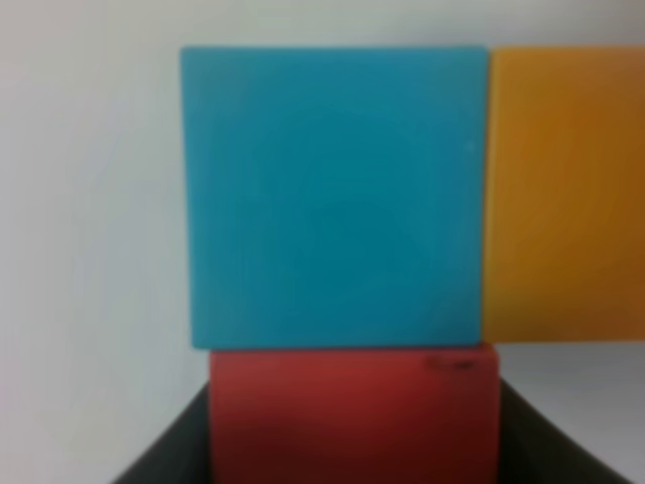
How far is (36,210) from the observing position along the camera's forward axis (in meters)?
0.226

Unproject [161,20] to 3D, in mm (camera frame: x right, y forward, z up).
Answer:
(-53, 205, 75)

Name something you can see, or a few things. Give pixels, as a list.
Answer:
- orange block (564, 197)
- blue block (333, 197)
- red block (353, 413)

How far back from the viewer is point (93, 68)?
215 mm

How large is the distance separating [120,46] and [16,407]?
0.463ft

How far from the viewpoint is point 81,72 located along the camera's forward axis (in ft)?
0.710

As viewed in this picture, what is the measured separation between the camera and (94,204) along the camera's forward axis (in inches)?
8.61

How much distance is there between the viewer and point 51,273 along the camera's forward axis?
0.226 metres

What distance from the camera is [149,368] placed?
0.713 feet

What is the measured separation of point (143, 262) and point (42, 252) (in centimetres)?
4.2

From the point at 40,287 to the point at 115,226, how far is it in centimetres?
4.0

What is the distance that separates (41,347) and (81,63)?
105 mm

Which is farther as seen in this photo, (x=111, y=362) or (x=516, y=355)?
(x=111, y=362)

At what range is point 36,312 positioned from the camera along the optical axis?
22.9cm

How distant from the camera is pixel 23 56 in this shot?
221mm

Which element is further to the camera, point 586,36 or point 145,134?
point 145,134

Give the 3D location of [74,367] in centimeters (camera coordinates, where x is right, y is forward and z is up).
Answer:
(-9.1, 22.6, -4.5)
